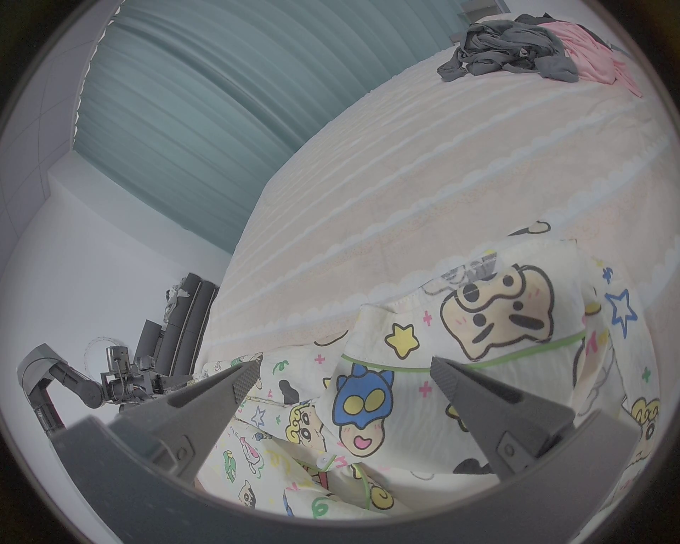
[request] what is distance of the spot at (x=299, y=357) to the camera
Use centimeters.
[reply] 15.6 cm
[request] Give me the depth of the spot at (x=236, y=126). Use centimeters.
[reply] 105.0 cm
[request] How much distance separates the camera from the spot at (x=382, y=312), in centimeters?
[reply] 12.2 cm
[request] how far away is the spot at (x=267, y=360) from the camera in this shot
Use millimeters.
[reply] 187 mm
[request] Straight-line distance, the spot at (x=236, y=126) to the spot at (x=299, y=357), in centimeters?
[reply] 166.1 cm
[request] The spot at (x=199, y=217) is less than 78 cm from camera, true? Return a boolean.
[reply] False
